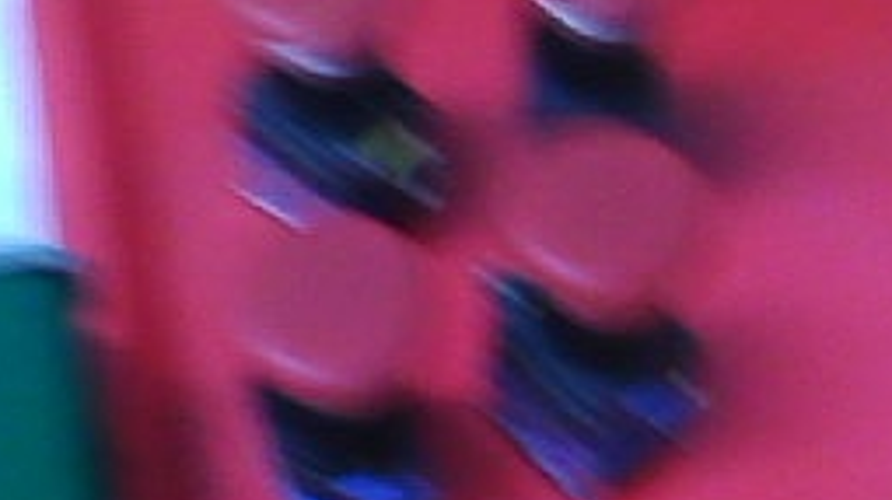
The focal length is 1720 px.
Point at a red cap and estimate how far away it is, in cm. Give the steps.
Location: (327, 319)
Edge pixels: (243, 316), (418, 316)
Apparent size = 418 - 243 = 175 px
True size ≈ 3.1 cm
Depth = focal length × true size / apparent size = 1720 × 3.1 / 175 = 30.5 cm
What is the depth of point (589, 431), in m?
0.342
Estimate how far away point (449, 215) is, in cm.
40.7
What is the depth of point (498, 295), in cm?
34.7
